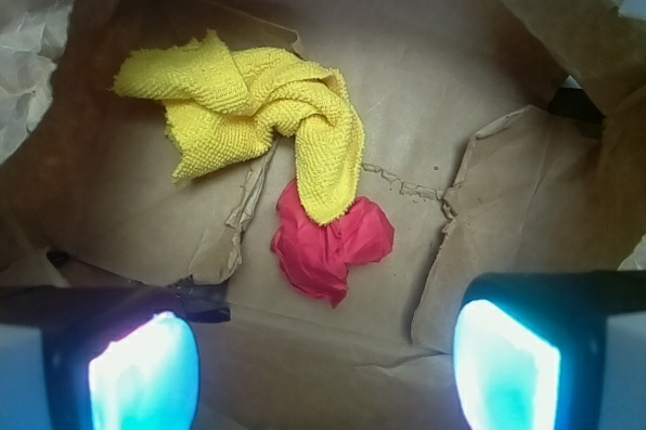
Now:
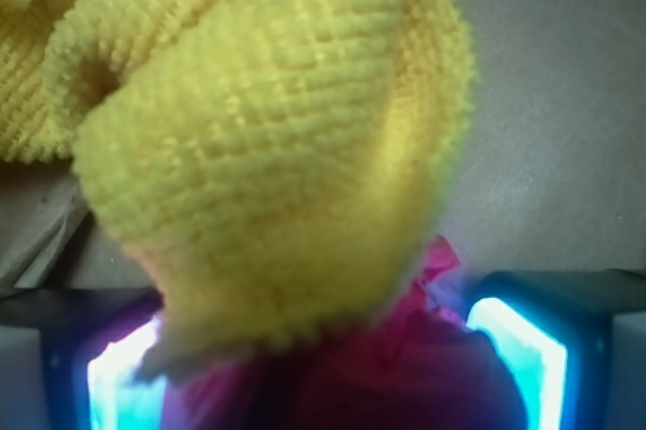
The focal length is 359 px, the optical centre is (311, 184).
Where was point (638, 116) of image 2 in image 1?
[443, 106]
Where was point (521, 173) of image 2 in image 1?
[405, 132]
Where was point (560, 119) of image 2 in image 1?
[416, 112]
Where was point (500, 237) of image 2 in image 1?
[402, 155]
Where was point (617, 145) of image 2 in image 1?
[436, 117]
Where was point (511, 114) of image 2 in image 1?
[399, 113]
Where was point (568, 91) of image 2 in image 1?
[417, 102]
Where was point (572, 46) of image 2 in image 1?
[417, 85]
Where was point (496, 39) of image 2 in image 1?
[391, 88]
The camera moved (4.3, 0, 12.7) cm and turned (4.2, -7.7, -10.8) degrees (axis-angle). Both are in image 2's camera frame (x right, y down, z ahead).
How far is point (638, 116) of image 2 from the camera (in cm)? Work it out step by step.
Same point in image 1: (443, 106)
Lens distortion: too large to triangulate
Depth ≈ 6.4 cm
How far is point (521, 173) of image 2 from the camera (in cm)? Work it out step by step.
Same point in image 1: (405, 132)
Lens distortion: too large to triangulate
Depth ≈ 6.6 cm
